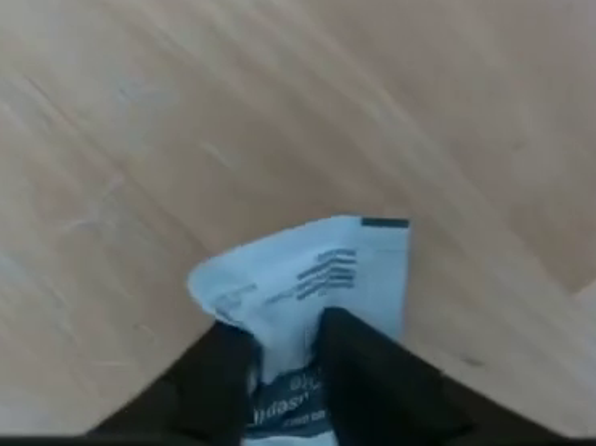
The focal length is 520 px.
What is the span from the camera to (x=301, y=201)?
9.4 centimetres

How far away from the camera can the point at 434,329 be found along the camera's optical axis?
101 millimetres

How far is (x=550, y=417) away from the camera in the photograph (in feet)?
0.35

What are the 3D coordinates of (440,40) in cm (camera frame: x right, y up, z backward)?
(2.3, 2.9, -8.8)

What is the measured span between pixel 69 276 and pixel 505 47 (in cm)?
8.8

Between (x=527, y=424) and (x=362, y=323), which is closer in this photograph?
(x=527, y=424)

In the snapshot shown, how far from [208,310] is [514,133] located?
0.06 m

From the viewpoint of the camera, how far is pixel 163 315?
0.331ft

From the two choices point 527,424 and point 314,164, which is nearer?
point 527,424

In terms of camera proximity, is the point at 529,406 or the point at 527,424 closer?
the point at 527,424

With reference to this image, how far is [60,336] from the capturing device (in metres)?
0.10

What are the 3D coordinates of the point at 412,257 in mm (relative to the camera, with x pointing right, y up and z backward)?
(20, -6, -98)

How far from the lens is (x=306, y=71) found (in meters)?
0.09

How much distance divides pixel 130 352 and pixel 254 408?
0.091ft

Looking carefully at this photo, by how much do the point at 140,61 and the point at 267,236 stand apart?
0.125 ft

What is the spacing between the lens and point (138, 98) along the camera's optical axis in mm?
89

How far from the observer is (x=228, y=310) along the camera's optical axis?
9.6 centimetres

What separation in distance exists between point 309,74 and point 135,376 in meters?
0.07

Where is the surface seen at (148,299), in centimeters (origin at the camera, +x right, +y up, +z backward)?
(-3.0, -1.5, -10.0)

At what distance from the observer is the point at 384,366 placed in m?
0.08
